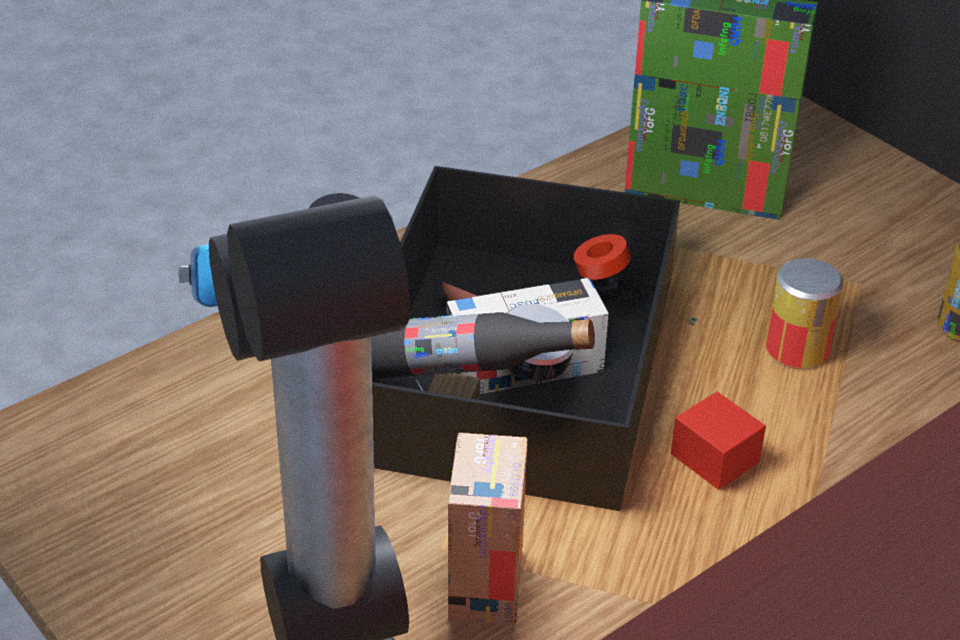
**Question:** Tell me which of the spot at pixel 751,102 and the bottle at 473,343 sits nearer to the lens.
**Answer:** The bottle at 473,343 is nearer the lens.

**Question:** Which sits further from the lens, the spot at pixel 29,329 or the box at 486,528?
**Answer:** The spot at pixel 29,329, by depth.

**Question:** How far is the spot at pixel 122,561 from me, looking through this camera? No need to be exact.
**Answer:** 1.6 m, roughly.

**Question:** Please tell me the depth of the spot at pixel 578,253 as seen from the camera. No need to be exact.
**Answer:** That's 1.8 m.

**Question:** What's the distance from my viewpoint to the spot at pixel 787,300? No need to be exact.
**Answer:** Approximately 1.7 m.

**Question:** Say the depth of the spot at pixel 736,83. No need to be exact.
**Answer:** Its depth is about 1.9 m.

**Question:** I need the actual distance from the spot at pixel 787,300 to the bottle at 473,343, not the on-screen one. No need to be exact.
**Answer:** 0.4 m or so.

**Question:** The spot at pixel 914,326 — depth? No need to be exact.
**Answer:** Looks like 1.9 m.

